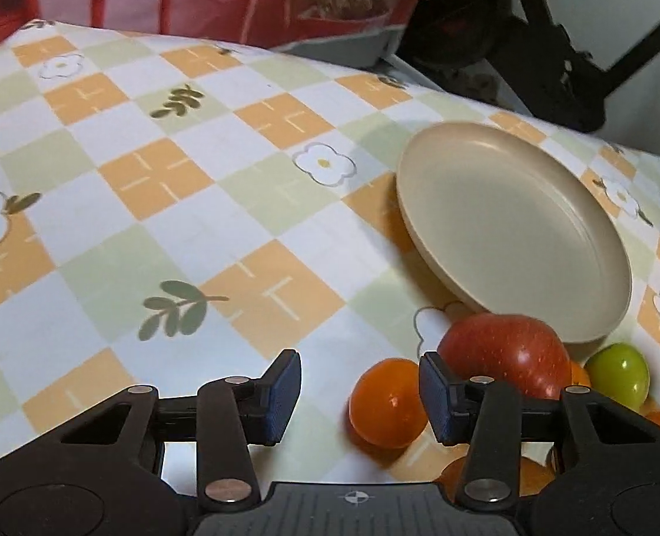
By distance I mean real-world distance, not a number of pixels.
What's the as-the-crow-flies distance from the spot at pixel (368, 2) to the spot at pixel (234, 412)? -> 1153 millimetres
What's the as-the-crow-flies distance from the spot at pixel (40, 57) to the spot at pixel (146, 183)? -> 209 millimetres
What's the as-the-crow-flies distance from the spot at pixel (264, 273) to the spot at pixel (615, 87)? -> 1170 millimetres
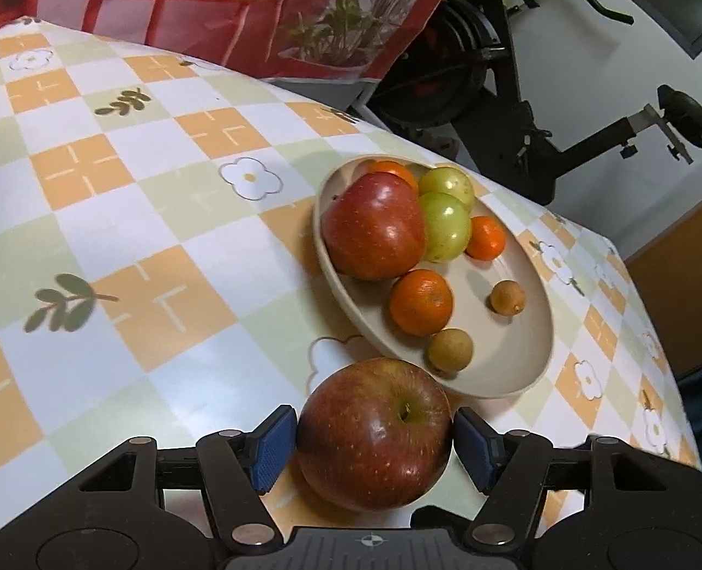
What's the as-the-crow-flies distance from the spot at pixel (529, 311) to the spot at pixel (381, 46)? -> 1026 millimetres
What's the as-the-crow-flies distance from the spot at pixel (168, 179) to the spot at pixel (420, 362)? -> 188 millimetres
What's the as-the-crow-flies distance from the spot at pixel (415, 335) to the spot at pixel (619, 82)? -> 1351 millimetres
